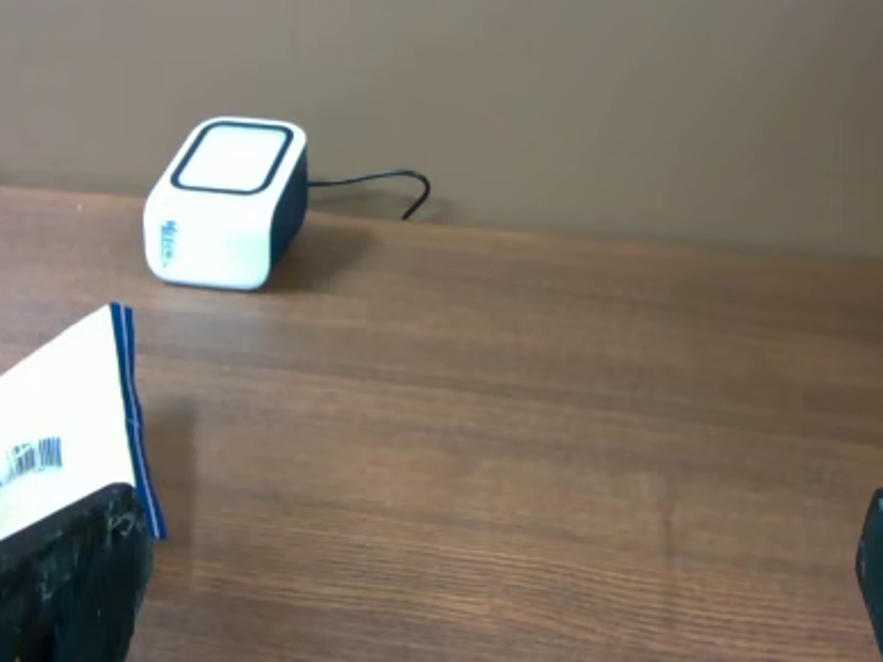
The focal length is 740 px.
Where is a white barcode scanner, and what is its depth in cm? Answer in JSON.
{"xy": [226, 208], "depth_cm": 49.3}
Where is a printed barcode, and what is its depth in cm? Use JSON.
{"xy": [28, 458], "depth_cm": 30.3}
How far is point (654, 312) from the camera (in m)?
0.517
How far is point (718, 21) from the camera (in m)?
0.555
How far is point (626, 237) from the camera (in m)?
0.636
